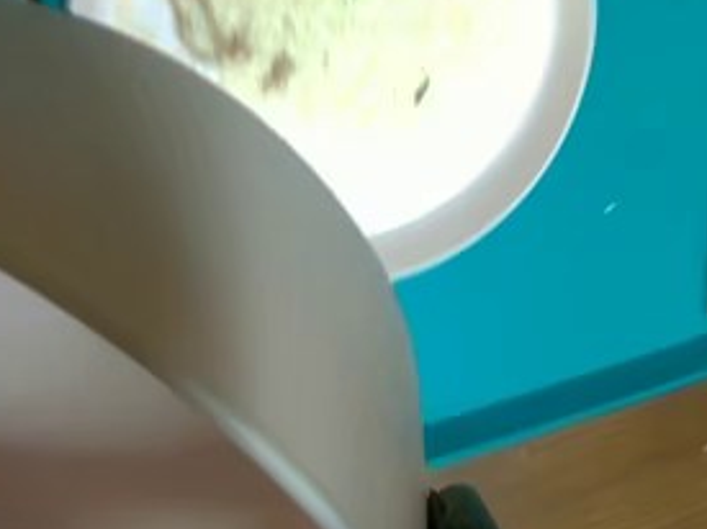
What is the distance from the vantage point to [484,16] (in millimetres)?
308

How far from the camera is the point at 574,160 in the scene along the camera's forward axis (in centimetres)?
35.4

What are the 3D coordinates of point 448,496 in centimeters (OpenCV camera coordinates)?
(1.0, 2.4, 8.7)

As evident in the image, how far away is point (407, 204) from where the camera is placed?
0.334 m

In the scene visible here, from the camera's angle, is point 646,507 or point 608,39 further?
point 646,507

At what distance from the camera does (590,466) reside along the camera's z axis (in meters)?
0.439

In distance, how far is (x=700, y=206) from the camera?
38.4cm

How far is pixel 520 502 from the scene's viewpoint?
43.4cm

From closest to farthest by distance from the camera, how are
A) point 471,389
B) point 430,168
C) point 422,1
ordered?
1. point 422,1
2. point 430,168
3. point 471,389

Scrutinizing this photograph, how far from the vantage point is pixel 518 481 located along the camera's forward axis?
428 millimetres

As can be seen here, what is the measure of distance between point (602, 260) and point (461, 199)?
8.7 cm

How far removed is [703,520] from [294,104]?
1.168ft

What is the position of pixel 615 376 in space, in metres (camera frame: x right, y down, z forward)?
(0.131, 0.055, 0.409)

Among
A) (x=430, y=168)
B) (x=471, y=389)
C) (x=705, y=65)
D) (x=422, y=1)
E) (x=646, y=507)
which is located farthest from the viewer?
(x=646, y=507)

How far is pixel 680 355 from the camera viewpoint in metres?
0.415

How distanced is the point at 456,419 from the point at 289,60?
189mm

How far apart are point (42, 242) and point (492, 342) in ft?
1.089

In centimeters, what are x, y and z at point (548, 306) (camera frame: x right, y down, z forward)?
(9.1, 1.9, 38.2)

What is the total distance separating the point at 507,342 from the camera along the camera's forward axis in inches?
15.10

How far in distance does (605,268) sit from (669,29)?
11.1 centimetres

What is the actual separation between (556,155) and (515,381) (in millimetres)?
111

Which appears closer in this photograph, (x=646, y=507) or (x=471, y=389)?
(x=471, y=389)

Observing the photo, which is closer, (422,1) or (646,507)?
(422,1)
